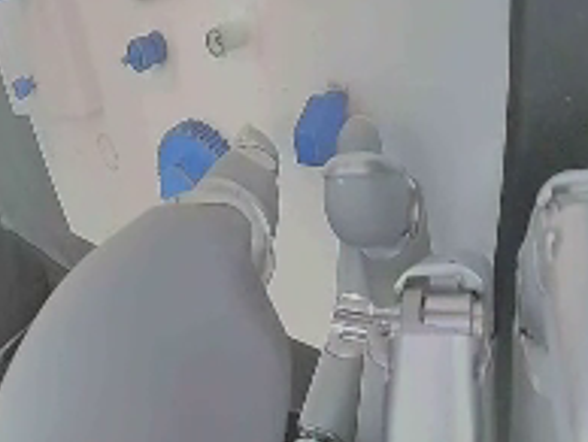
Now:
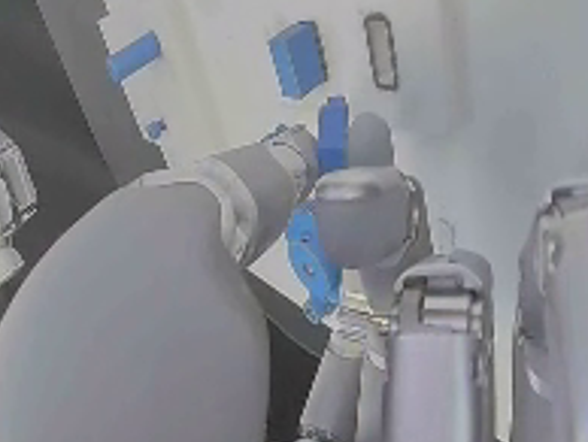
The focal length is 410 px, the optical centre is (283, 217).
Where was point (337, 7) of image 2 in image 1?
out of view
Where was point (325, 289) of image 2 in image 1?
hidden
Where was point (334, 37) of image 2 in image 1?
out of view
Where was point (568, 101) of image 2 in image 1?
out of view
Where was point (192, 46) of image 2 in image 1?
out of view
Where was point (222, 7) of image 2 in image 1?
out of view
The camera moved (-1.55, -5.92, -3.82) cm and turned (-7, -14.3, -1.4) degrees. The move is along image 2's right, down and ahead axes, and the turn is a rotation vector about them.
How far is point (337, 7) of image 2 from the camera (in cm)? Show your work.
In image 1: out of view, so can't triangulate
Depth ~ 14.9 cm
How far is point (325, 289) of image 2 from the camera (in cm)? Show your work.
In image 1: hidden, so can't triangulate
Depth ~ 24.6 cm
